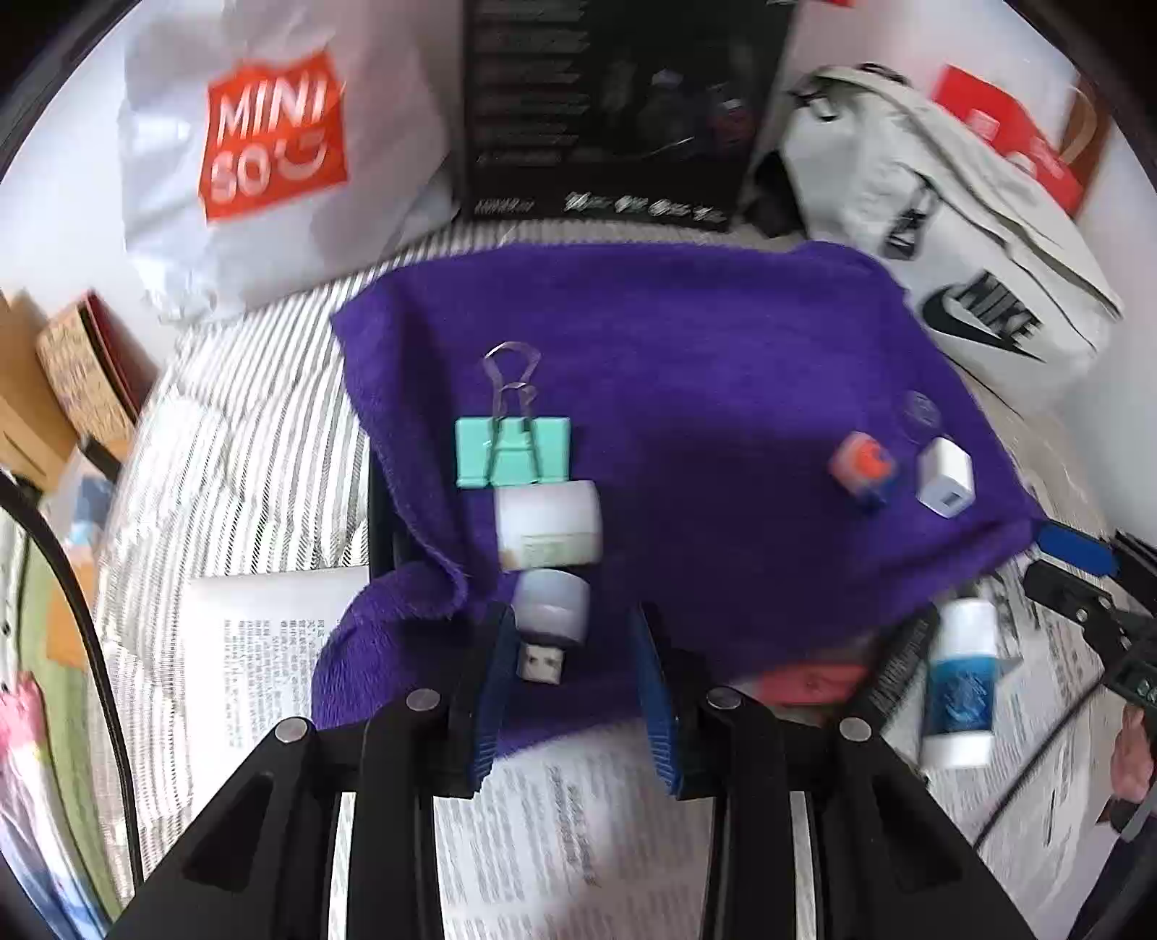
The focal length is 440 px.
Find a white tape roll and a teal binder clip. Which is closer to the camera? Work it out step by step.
White tape roll: at (549, 523), depth: about 13.7 cm
Teal binder clip: at (513, 451), depth: about 16.4 cm
Comparison: 13.7 < 16.4
Closer to the camera: white tape roll
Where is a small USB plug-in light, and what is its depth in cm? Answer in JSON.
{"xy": [551, 615], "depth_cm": 12.9}
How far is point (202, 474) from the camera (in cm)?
17.0
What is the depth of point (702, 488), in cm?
17.8
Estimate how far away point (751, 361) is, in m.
0.219
